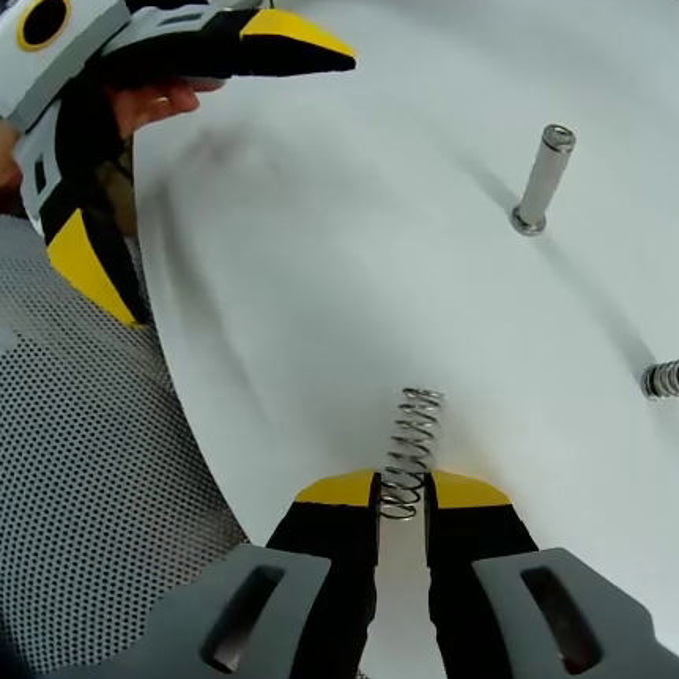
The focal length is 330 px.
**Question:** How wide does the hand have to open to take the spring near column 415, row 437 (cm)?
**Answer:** 1.6 cm

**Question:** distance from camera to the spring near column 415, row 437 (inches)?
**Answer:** 4.9 in

